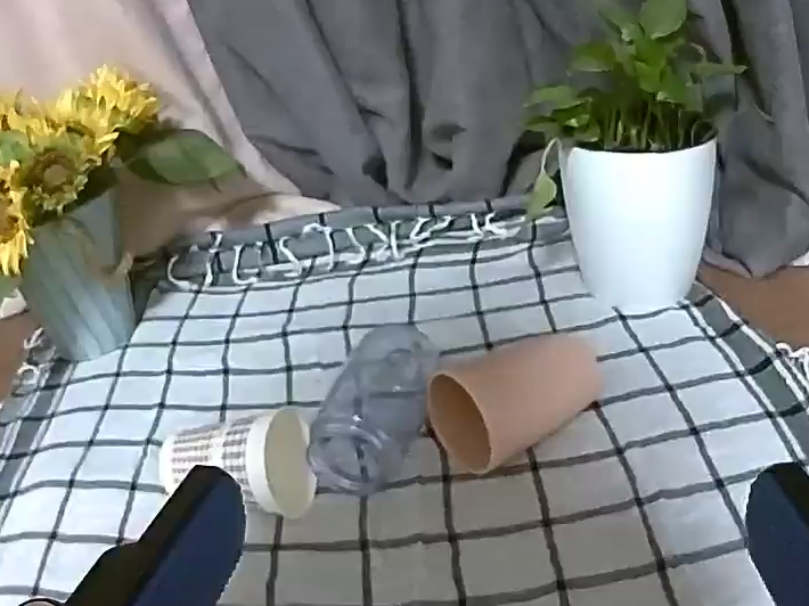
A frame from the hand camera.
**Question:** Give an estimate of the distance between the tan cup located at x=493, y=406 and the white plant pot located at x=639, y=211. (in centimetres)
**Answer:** ~23.0 cm.

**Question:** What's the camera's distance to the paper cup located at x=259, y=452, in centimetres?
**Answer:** ~41.1 cm.

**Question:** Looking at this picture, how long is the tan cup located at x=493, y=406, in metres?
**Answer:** ~0.125 m.

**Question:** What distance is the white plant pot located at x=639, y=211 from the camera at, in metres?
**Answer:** ~0.577 m.

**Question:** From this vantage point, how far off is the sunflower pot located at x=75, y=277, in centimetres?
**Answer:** ~59.3 cm.

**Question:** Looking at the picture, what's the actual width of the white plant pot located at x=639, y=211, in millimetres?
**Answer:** ~123 mm.

